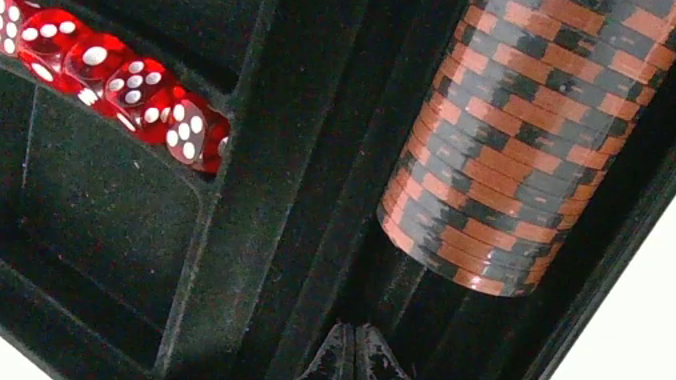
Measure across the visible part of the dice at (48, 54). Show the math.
Real size ≈ 2.2 cm
Opposite edges: (42, 80), (61, 9)
Size in the image = √((61 - 42)² + (80 - 9)²) = 73 px
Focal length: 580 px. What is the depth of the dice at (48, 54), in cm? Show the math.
Distance = focal length × real size / size in the image = 580 × 2.2 / 73 = 17.5 cm
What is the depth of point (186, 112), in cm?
15.6
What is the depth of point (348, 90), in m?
0.15
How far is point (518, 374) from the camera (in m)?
0.15
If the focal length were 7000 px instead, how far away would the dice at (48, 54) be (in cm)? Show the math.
Distance = focal length × real size / size in the image = 7000 × 2.2 / 73 = 211.0 cm
